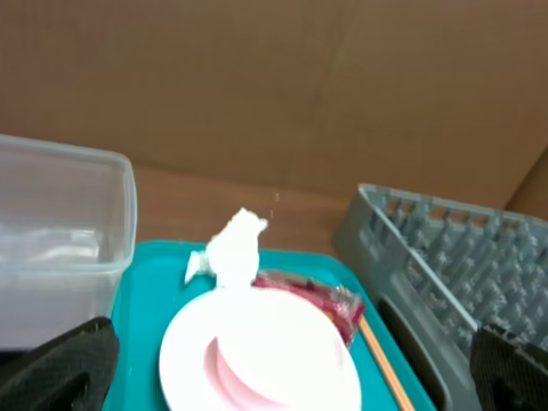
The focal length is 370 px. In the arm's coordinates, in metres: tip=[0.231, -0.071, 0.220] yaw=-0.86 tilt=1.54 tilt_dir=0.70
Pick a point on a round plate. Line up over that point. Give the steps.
Round plate: pixel (194, 392)
Spot straight below the gripper: below the picture
Error right in the picture: about -0.006 m
Error up in the picture: about 0.125 m
Picture right, in the arm's axes = (cos(yaw), sin(yaw)) = (cos(-0.86), sin(-0.86)) = (0.652, -0.758)
Picture up, in the arm's axes = (-sin(yaw), cos(yaw)) = (0.758, 0.652)
Move = error right * picture right + error up * picture up = -0.006 * (0.652, -0.758) + 0.125 * (0.758, 0.652) = (0.091, 0.086) m
Target = tip + move = (0.231, -0.071) + (0.091, 0.086) = (0.322, 0.015) m
Length of the move = sqrt(0.091^2 + 0.086^2) = 0.125 m
Lined up already (within 0.02 m)? 0.125 >= 0.02, so no
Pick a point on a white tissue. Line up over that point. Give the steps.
White tissue: pixel (227, 262)
Spot straight below the gripper: below the picture
Error right in the picture: about -0.008 m
Error up in the picture: about 0.292 m
Picture right, in the arm's axes = (cos(yaw), sin(yaw)) = (cos(-0.86), sin(-0.86)) = (0.652, -0.758)
Picture up, in the arm's axes = (-sin(yaw), cos(yaw)) = (0.758, 0.652)
Move = error right * picture right + error up * picture up = -0.008 * (0.652, -0.758) + 0.292 * (0.758, 0.652) = (0.216, 0.196) m
Target = tip + move = (0.231, -0.071) + (0.216, 0.196) = (0.447, 0.125) m
Length of the move = sqrt(0.216^2 + 0.196^2) = 0.292 m
Lined up already (within 0.02 m)? 0.292 >= 0.02, so no
